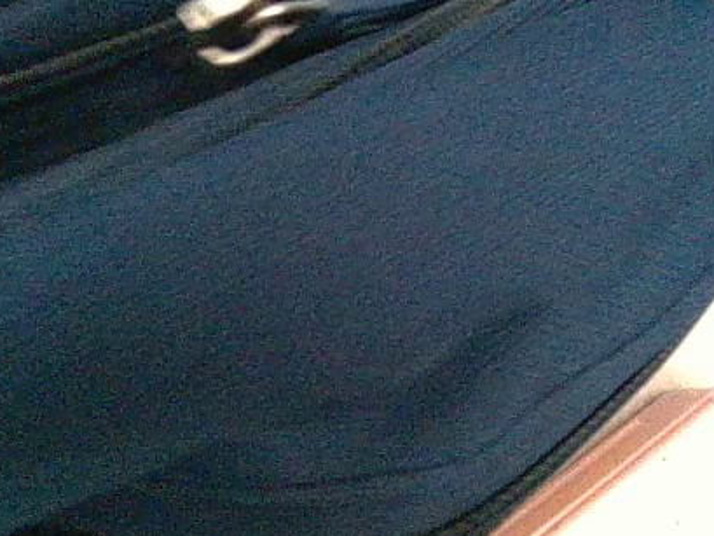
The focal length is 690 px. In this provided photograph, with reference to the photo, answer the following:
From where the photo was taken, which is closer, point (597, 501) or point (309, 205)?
point (309, 205)

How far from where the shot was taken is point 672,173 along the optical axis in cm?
9.2

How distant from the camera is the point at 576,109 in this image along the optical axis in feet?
0.30

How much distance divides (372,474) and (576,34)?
6.9 cm

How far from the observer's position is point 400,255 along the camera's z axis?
0.249 feet

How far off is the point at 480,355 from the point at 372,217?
2.0 centimetres

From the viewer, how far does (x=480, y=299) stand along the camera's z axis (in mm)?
79

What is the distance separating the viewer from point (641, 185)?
0.293 feet

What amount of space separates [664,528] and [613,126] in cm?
12.5

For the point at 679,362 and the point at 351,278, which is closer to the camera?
the point at 351,278

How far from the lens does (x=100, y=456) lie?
6.6 cm

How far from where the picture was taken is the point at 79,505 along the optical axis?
2.65 inches

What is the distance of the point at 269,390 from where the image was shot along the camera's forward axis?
6.9 cm

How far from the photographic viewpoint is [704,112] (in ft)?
0.31

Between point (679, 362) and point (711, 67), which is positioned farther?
point (679, 362)

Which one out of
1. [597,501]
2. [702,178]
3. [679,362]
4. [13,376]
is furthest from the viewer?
[679,362]

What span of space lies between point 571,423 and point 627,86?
46mm

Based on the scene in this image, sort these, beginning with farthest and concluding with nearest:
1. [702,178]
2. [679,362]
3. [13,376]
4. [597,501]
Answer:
[679,362] > [597,501] > [702,178] > [13,376]

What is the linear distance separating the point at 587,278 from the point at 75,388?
60 mm

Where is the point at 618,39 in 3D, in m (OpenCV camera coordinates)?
(0.038, -0.033, 0.100)

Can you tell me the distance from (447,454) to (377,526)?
0.01m

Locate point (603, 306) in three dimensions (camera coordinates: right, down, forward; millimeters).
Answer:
(31, 5, 86)

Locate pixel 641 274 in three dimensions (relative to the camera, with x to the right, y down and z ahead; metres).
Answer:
(0.037, 0.001, 0.089)
